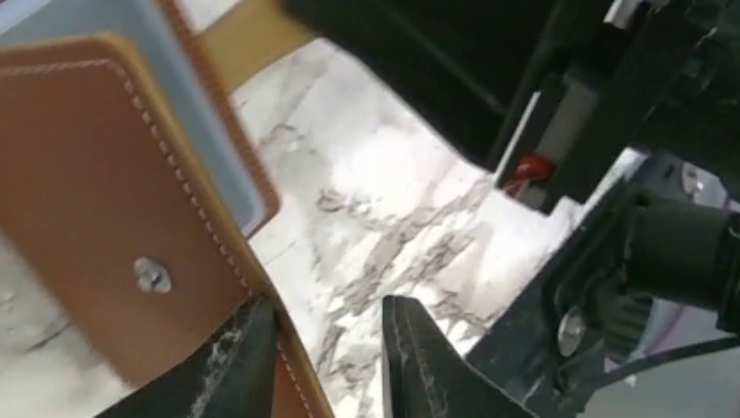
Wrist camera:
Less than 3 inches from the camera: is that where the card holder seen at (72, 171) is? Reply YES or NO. NO
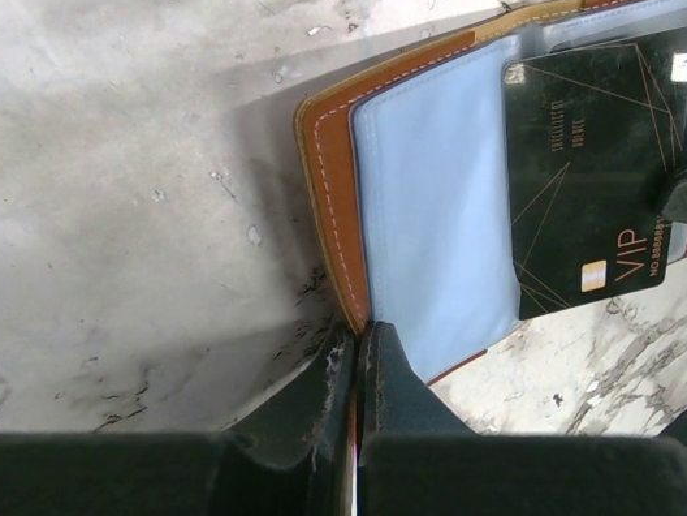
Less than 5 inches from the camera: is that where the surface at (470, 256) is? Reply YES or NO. NO
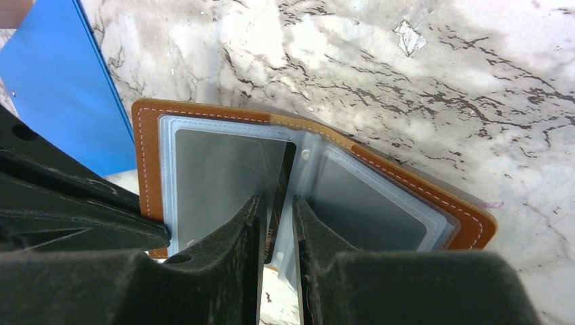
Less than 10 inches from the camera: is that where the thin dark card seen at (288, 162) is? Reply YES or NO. YES
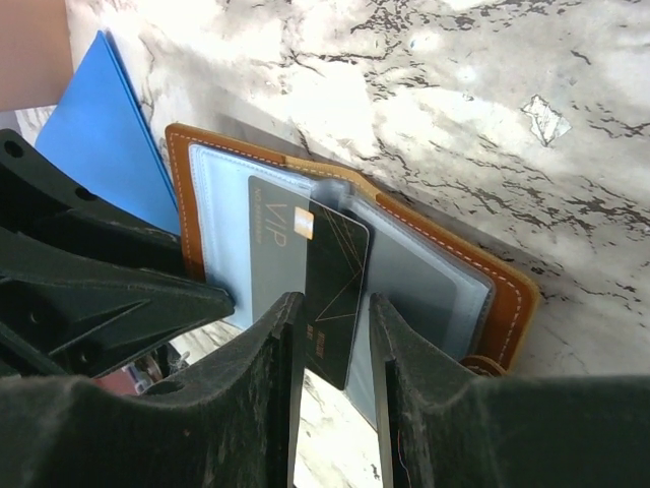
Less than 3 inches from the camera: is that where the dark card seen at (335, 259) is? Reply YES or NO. NO
